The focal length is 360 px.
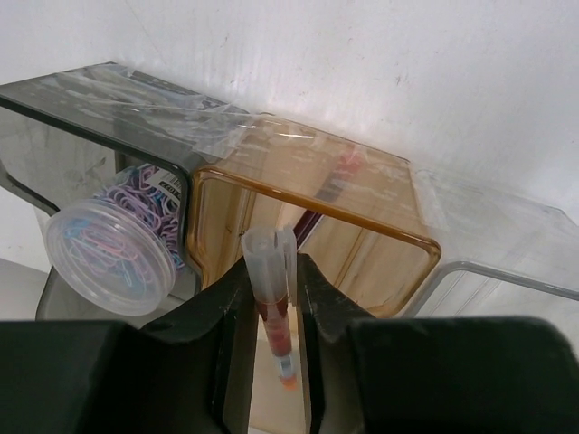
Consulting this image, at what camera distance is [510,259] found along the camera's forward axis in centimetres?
11.0

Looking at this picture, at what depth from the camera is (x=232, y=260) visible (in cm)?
20.7

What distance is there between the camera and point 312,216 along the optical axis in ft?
0.572

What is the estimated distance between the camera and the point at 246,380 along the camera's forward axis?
0.350ft

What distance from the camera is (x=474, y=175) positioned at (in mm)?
158

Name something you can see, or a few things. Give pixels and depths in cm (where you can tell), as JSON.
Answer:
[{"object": "red pen", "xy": [270, 298], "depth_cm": 12.0}, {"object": "tan box", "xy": [362, 212], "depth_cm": 10.8}, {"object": "clear box", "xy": [507, 244]}, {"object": "grey box", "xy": [81, 117], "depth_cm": 11.1}]

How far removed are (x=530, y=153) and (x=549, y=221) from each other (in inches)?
1.20

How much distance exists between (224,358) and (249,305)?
0.038 m

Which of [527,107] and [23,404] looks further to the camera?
[527,107]

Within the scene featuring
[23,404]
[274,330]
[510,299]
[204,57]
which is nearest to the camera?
[23,404]

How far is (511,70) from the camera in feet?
0.432

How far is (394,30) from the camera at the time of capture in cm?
13.1

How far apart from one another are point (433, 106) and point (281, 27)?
6.9cm

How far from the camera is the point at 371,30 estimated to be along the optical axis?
0.133 meters

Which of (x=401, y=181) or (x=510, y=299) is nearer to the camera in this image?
(x=401, y=181)

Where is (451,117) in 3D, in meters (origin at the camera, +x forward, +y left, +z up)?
(0.146, -0.066, 0.043)

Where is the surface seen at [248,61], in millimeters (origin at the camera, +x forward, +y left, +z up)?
(148, 18, 68)

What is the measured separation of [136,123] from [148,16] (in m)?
0.060
